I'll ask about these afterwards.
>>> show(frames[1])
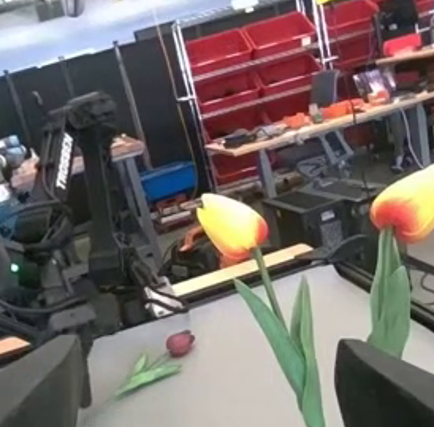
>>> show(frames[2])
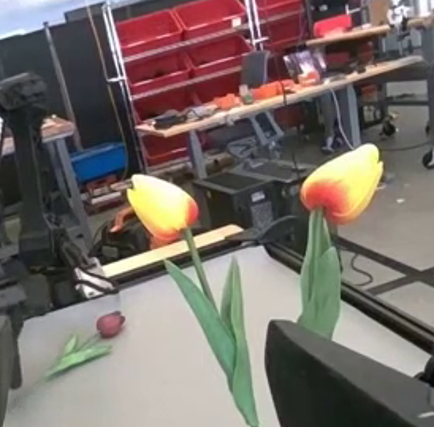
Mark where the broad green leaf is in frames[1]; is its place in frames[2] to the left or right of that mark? left
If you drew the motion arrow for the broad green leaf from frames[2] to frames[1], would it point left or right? right
